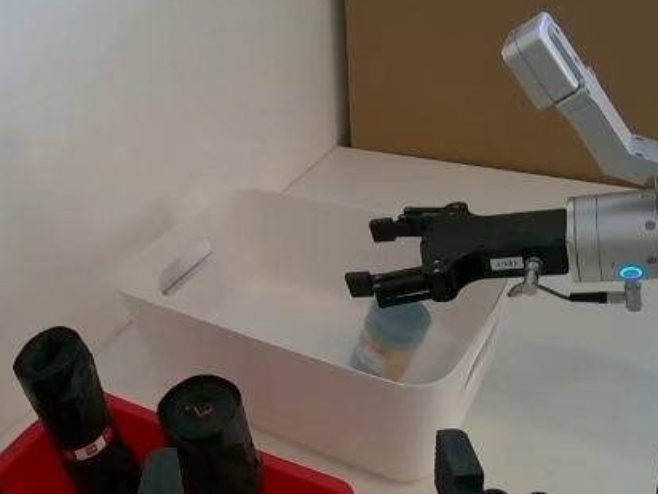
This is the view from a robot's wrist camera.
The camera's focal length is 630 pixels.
[request] Which has the lower depth value, the spot at column 313, row 325 or the spot at column 575, row 240?
[reply] The spot at column 575, row 240
[request] Which has the lower depth value, the spot at column 409, row 320 or the spot at column 633, row 358?
[reply] The spot at column 409, row 320
[request] Which has the lower depth value, the spot at column 37, row 178 or the spot at column 491, row 109?
[reply] The spot at column 37, row 178
[request] For this image, determine the depth of the spot at column 19, row 160.
[reply] 492 millimetres
